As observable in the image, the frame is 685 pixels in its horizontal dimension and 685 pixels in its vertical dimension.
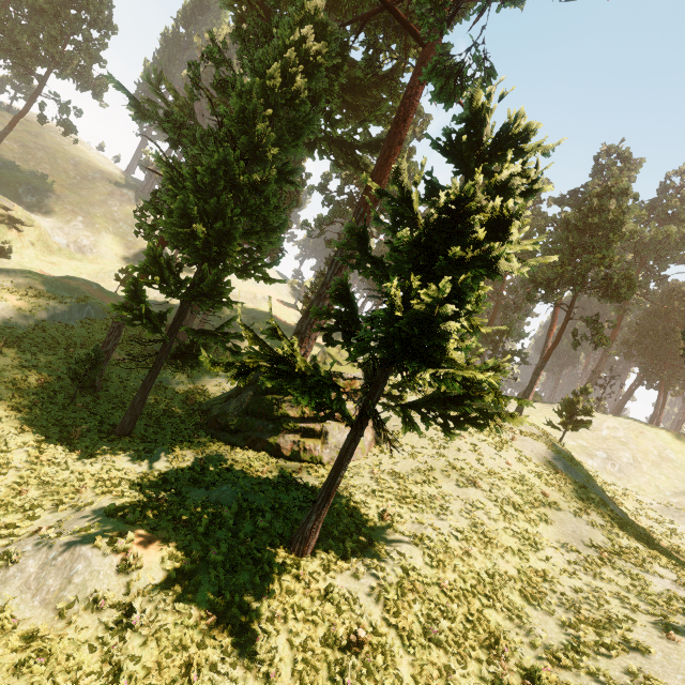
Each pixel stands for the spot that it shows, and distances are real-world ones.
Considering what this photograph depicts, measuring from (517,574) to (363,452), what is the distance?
8.82 m

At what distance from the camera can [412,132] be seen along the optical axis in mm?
47531

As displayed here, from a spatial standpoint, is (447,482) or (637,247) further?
(637,247)

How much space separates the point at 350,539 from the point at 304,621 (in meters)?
3.58

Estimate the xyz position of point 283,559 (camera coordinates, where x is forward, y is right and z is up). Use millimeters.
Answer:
(10938, -1897, -6921)

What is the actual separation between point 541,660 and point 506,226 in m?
12.3

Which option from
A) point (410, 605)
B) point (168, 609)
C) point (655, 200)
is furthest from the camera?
point (655, 200)

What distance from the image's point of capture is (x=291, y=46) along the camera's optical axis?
1688 centimetres

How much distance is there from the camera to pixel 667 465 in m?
32.1

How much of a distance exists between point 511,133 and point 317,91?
1581 centimetres

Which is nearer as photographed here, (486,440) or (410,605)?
(410,605)

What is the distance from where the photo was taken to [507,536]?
14812 millimetres

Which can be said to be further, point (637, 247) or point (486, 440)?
point (637, 247)

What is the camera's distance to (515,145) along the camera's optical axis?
11.4m

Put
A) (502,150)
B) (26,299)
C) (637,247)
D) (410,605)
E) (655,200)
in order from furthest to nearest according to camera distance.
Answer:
(655,200), (637,247), (26,299), (502,150), (410,605)

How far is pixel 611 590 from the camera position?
13031 mm

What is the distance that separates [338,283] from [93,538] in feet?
37.1

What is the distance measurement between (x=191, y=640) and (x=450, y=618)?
7565 mm

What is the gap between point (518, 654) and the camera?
10.1 meters

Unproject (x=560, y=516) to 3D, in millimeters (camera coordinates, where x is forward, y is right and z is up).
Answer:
(17000, 10811, -8633)

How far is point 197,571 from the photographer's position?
32.1 ft

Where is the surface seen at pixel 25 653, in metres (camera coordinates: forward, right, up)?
(7.36, -6.82, -6.68)

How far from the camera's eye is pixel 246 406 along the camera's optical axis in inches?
776
